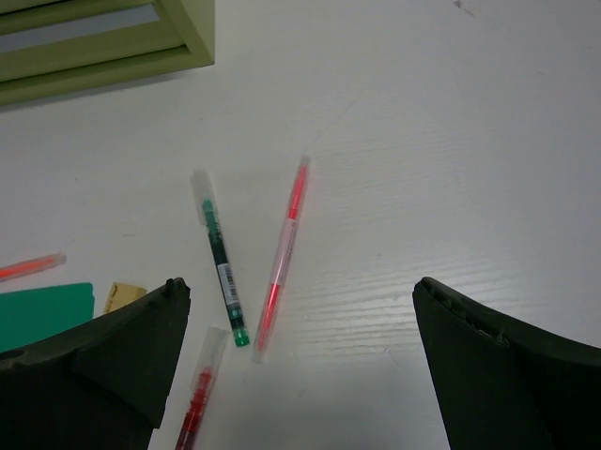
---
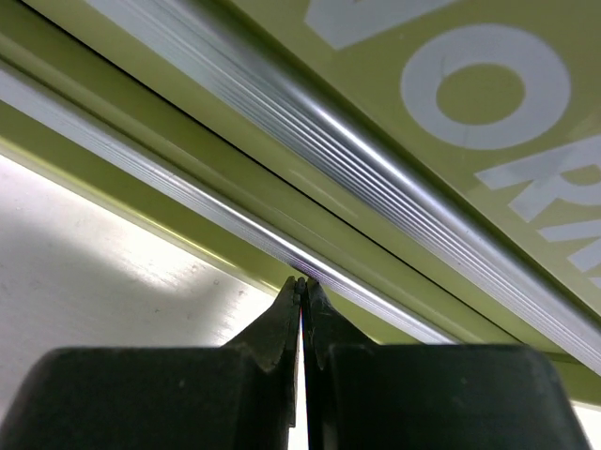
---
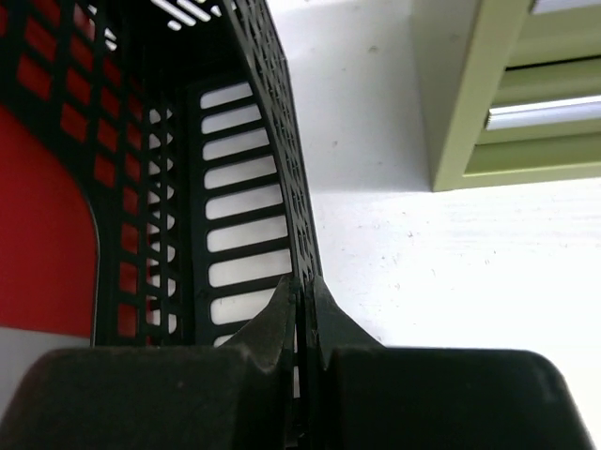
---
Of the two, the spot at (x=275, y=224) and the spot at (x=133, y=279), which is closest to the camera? the spot at (x=133, y=279)
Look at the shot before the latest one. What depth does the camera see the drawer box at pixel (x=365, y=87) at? 6.5 cm
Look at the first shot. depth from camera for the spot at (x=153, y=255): 28.0 cm
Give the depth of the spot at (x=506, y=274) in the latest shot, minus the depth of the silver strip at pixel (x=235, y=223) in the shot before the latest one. 8.1 cm
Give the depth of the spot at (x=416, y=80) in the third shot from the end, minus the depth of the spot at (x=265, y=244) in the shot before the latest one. 16.4 cm
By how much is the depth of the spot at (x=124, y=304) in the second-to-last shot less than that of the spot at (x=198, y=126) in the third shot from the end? 15.4 cm
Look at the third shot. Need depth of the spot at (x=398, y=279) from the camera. 21.5 cm
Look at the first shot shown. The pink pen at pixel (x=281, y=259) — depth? 26.0 cm
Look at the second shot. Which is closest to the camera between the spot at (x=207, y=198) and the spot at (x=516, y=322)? the spot at (x=207, y=198)
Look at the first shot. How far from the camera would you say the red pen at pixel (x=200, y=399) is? 24.0 cm
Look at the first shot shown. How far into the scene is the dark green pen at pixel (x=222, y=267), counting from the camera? 26.1 cm
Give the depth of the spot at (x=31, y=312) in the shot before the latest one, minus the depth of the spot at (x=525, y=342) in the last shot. -4.9 cm
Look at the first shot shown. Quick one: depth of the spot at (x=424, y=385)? 22.2 cm
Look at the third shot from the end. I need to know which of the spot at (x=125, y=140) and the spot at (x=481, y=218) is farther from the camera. the spot at (x=125, y=140)
